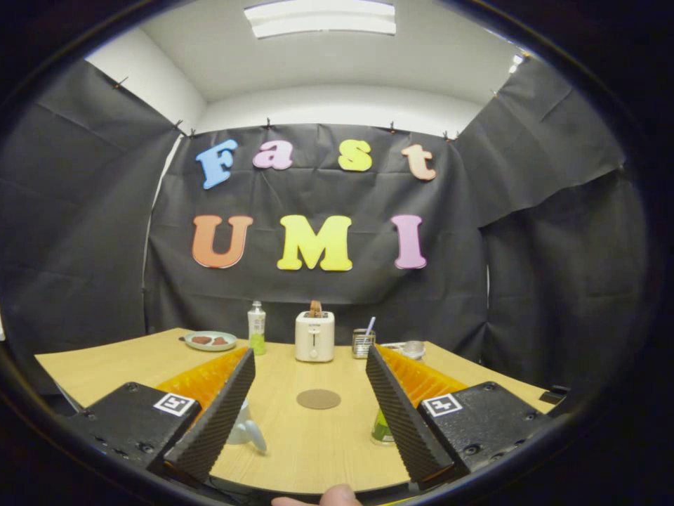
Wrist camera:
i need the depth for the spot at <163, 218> Approximately 96.6cm
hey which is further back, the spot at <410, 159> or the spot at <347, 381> The spot at <410, 159>
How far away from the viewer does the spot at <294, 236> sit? Approximately 104.0cm
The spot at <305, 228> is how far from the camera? Approximately 105.2cm
